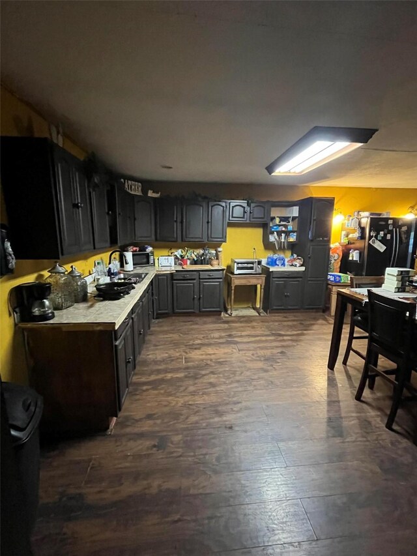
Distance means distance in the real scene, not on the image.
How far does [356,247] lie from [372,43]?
413 cm

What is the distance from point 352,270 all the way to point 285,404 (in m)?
3.50

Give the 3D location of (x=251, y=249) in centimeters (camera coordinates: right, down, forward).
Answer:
(86, -56, 481)

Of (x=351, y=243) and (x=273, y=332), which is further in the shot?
(x=351, y=243)

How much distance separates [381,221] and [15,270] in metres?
5.32

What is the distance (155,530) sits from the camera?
1249 mm

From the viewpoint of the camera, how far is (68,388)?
1778 mm

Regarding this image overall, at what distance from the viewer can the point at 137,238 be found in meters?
4.09

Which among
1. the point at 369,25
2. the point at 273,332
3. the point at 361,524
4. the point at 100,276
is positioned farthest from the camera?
the point at 273,332

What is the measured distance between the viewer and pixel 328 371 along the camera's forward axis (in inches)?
107

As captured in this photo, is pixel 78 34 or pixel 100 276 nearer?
pixel 78 34

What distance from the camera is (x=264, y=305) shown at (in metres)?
4.68

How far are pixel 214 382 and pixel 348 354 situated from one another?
5.21 ft

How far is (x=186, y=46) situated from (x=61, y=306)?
6.31 ft

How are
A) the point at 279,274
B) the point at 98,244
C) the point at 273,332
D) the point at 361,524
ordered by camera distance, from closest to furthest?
the point at 361,524 → the point at 98,244 → the point at 273,332 → the point at 279,274

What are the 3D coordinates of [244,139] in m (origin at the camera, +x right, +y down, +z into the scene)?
(0.33, -1.31, 2.25)

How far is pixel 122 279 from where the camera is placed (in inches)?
118

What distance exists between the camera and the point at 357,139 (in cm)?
211

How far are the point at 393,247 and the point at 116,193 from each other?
189 inches

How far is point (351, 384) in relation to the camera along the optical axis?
2.46 m

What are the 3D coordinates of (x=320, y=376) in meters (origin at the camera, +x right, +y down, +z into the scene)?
(1.22, 1.07, 2.60)

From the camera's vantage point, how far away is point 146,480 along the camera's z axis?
1502 millimetres

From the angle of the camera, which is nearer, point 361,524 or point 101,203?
point 361,524
